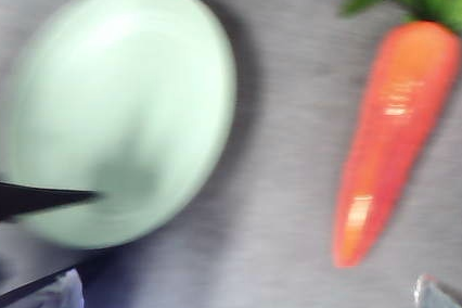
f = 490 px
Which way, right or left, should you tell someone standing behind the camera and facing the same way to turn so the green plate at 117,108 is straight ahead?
left
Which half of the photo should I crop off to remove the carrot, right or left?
right
